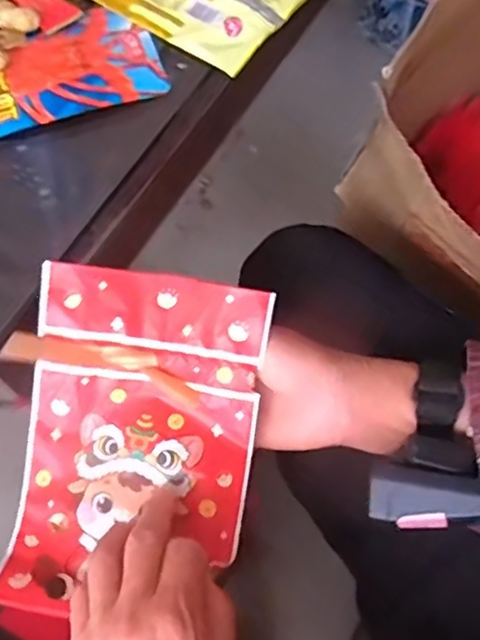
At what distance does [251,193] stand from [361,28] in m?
0.324

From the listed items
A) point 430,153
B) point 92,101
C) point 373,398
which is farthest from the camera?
point 430,153

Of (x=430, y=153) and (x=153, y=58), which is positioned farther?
(x=430, y=153)

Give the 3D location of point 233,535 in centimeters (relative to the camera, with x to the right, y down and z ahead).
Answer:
(-0.5, 13.3, 38.7)

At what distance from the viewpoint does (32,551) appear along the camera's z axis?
1.289 feet

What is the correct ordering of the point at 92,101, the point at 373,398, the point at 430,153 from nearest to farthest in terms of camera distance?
1. the point at 373,398
2. the point at 92,101
3. the point at 430,153

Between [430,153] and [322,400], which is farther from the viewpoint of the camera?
[430,153]

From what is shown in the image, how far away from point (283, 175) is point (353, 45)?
23.1cm

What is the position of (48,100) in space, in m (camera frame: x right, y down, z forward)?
(-0.134, -0.153, 0.432)

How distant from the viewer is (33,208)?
2.391 feet

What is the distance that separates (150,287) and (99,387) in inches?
2.91

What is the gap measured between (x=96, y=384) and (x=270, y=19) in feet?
0.957

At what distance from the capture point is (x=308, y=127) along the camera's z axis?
3.188 feet

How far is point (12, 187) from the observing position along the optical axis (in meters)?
0.703

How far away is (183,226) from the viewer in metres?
0.966

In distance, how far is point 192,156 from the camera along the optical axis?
0.955 metres

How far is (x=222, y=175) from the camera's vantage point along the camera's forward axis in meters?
0.972

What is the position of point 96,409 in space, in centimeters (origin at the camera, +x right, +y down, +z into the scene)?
(-9.5, 5.9, 40.8)

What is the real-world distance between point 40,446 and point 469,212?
595 mm

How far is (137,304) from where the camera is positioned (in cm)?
39.6

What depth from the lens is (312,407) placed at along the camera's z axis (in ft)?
1.312

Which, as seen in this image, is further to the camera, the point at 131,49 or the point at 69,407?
the point at 131,49

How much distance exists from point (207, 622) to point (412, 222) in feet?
1.194
